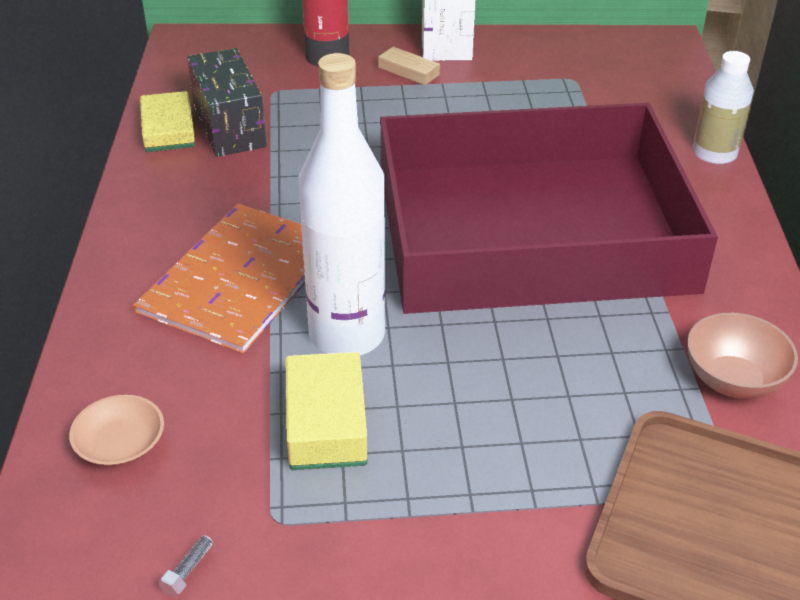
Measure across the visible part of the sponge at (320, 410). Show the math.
Physical size ≈ 6.7 cm
Edge pixels: (286, 413), (363, 408)
Size in the image = √((363 − 286)² + (413 − 408)²) = 77 px
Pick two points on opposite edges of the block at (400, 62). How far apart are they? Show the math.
Physical size ≈ 8.3 cm
Edge pixels: (380, 55), (436, 76)
Size in the image = √((436 − 380)² + (76 − 55)²) = 60 px
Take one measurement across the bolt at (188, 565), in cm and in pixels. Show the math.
Physical size ≈ 5.6 cm
Edge pixels: (164, 592), (212, 541)
Size in the image = √((212 − 164)² + (592 − 541)²) = 70 px
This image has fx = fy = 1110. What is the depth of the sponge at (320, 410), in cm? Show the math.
Depth = focal length × physical size ÷ size in the image = 1110 × 6.7 ÷ 77 = 96.6 cm
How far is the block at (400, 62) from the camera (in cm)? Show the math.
Depth = focal length × physical size ÷ size in the image = 1110 × 8.3 ÷ 60 = 153.6 cm
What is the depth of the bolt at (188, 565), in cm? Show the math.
Depth = focal length × physical size ÷ size in the image = 1110 × 5.6 ÷ 70 = 88.8 cm
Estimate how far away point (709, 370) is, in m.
1.06
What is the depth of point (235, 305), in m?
1.12
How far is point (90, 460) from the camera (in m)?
0.96
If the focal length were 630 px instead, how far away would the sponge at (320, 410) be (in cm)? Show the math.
Depth = focal length × physical size ÷ size in the image = 630 × 6.7 ÷ 77 = 54.8 cm
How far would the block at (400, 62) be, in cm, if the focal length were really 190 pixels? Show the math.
Depth = focal length × physical size ÷ size in the image = 190 × 8.3 ÷ 60 = 26.3 cm
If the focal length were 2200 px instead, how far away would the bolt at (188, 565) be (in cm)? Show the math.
Depth = focal length × physical size ÷ size in the image = 2200 × 5.6 ÷ 70 = 176.0 cm
